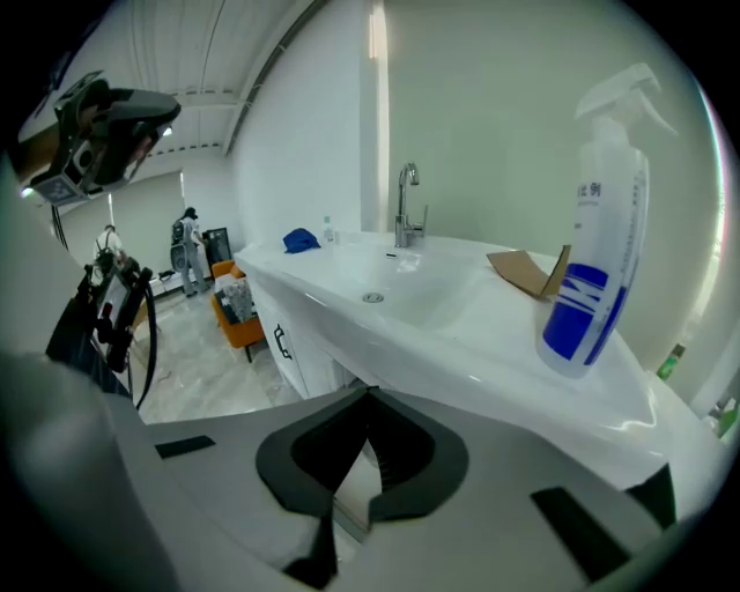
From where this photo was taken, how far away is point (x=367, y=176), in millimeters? 688 millimeters
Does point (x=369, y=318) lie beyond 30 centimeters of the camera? no
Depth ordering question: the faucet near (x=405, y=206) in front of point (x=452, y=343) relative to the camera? no
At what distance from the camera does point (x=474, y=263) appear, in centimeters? 40.9 centimeters
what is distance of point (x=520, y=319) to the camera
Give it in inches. 6.8 inches
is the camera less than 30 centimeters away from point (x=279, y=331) no
